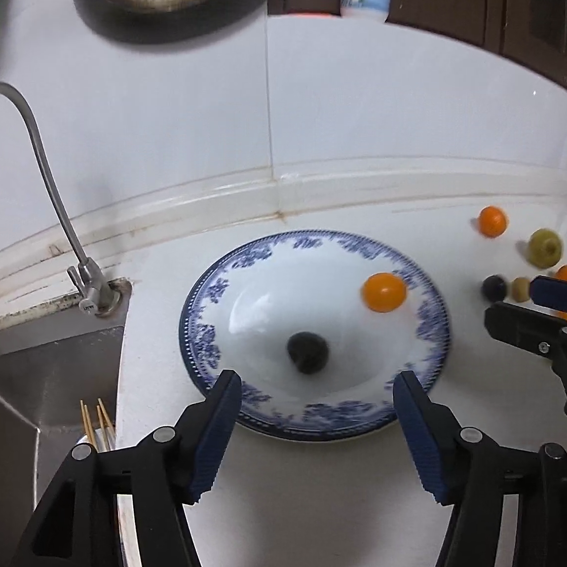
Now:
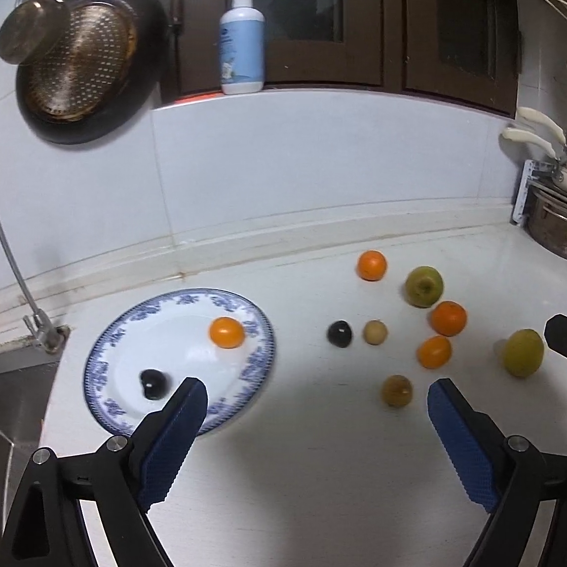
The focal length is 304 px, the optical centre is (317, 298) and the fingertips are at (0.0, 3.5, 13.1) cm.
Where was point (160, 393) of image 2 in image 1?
[324, 364]
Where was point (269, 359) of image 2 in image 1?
[443, 314]
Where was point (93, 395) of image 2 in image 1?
[205, 374]
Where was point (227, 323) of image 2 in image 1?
[388, 280]
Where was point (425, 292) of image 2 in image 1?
[549, 254]
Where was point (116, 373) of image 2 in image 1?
[230, 340]
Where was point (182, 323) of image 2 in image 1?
[310, 272]
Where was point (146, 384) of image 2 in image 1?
[303, 352]
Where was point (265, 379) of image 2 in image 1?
[449, 337]
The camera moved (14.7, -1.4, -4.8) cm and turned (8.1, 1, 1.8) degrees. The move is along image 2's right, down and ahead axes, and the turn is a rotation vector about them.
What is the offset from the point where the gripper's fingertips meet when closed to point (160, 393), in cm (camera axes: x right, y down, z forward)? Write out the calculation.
Same point in image 1: (324, 364)
Lens distortion: too large to triangulate
Depth ≈ 24.4 cm
Right of the camera ≈ -14.4 cm
Down from the camera ≈ 8.7 cm
Offset = (right, down, depth) - fingertips = (-14.4, 8.7, 24.4) - (0.0, 3.5, 13.1) = (-14.4, 5.2, 11.3) cm
Between the fingers? no
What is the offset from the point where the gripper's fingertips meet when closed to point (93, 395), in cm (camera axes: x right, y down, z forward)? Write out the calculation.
Same point in image 1: (205, 374)
Lens distortion: too large to triangulate
Depth ≈ 23.2 cm
Right of the camera ≈ -22.5 cm
Down from the camera ≈ 9.7 cm
Offset = (right, down, depth) - fingertips = (-22.5, 9.7, 23.2) - (0.0, 3.5, 13.1) = (-22.5, 6.2, 10.1) cm
Between the fingers? no
